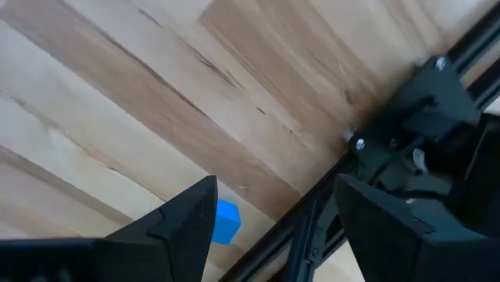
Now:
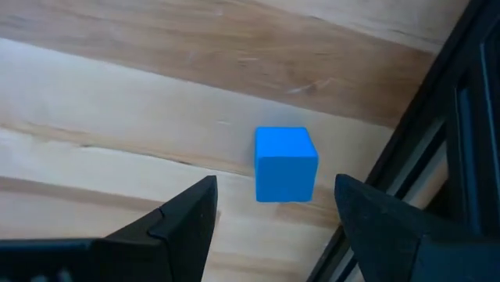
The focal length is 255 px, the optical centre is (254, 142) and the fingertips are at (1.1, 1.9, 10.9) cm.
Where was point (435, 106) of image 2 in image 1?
[295, 218]
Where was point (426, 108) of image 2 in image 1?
[292, 218]
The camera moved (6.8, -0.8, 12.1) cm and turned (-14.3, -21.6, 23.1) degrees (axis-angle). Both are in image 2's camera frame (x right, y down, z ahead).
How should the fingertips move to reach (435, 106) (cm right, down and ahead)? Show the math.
In image 1: (295, 218)
Lens distortion: small, but the parallax is too slight for a reliable depth
Depth: about 13.2 cm
Right of the camera = (x - centre x) * depth / focal length = (435 - 254) * 13.2 / 255 = 9.4 cm
Down from the camera = (y - centre y) * depth / focal length = (106 - 142) * 13.2 / 255 = -1.9 cm
From the fingertips = (right, down, depth) - fingertips = (9.4, -1.9, 13.2) - (1.1, 1.9, 10.9) = (8.3, -3.8, 2.3) cm
Between the fingers? no
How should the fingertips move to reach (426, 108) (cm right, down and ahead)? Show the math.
In image 1: (292, 218)
Lens distortion: small, but the parallax is too slight for a reliable depth
Depth: about 13.6 cm
Right of the camera = (x - centre x) * depth / focal length = (426 - 254) * 13.6 / 255 = 9.2 cm
Down from the camera = (y - centre y) * depth / focal length = (108 - 142) * 13.6 / 255 = -1.8 cm
From the fingertips = (right, down, depth) - fingertips = (9.2, -1.8, 13.6) - (1.1, 1.9, 10.9) = (8.1, -3.7, 2.7) cm
Between the fingers? no
